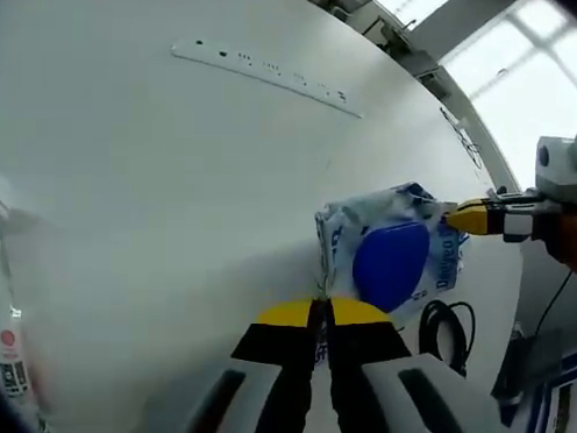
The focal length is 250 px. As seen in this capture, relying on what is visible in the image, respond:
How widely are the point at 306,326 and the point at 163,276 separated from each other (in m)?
0.087

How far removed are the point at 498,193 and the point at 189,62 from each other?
164.6 cm

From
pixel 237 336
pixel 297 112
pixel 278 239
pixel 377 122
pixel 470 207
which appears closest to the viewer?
pixel 237 336

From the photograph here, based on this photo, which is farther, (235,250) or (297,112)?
(297,112)

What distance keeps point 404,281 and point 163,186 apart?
0.619 feet

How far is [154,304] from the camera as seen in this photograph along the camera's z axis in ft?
0.384

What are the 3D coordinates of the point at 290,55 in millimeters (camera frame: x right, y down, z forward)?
(-5, -244, 316)

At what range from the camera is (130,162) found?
0.138m

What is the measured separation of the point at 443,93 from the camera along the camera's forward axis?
188.8 centimetres

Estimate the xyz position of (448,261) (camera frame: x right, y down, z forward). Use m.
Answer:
(0.170, 0.053, 0.221)

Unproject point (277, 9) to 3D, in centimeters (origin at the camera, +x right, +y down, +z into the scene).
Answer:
(-4.2, -44.0, 39.0)

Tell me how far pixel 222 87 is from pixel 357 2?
296.4 centimetres

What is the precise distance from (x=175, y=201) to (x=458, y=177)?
735mm

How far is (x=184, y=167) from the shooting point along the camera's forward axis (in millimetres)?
161

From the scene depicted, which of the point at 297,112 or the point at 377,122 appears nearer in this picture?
the point at 297,112

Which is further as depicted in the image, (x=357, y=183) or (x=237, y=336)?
(x=357, y=183)

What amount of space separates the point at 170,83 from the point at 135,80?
1.35 inches

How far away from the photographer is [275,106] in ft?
0.798

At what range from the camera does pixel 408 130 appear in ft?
1.546

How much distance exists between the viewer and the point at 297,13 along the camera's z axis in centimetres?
44.7

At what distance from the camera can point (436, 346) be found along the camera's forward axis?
8.22 inches

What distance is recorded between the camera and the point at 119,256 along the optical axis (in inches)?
4.54

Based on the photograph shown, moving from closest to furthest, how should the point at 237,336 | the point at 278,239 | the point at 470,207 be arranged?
1. the point at 237,336
2. the point at 278,239
3. the point at 470,207
